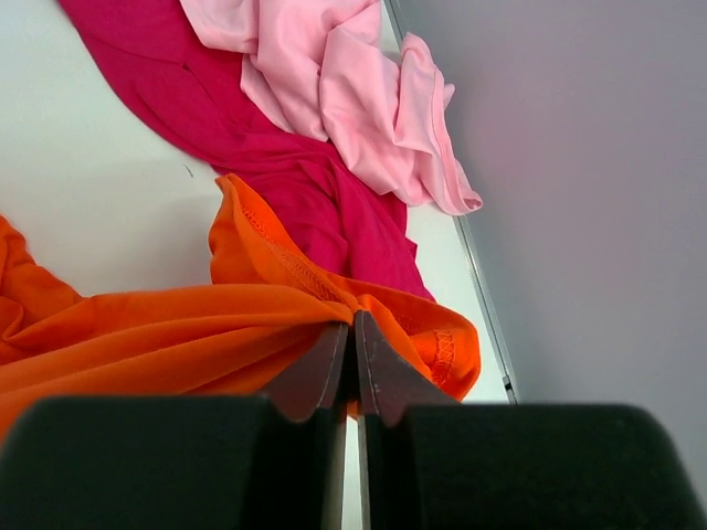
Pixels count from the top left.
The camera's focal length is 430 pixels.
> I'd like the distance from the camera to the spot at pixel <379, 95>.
0.390 metres
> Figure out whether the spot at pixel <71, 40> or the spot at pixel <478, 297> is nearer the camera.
the spot at pixel <71, 40>
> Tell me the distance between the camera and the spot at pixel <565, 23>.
0.428 metres
